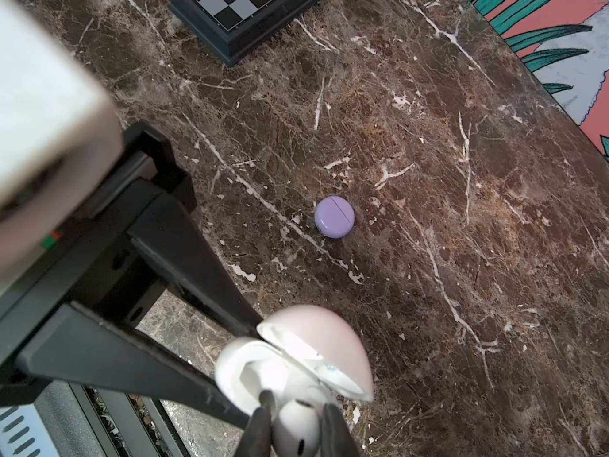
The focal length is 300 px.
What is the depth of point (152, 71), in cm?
39.4
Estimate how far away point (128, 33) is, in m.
0.402
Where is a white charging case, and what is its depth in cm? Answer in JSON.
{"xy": [310, 358], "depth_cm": 9.9}
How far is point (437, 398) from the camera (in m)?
0.346
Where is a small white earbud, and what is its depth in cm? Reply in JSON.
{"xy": [298, 421], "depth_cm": 8.9}
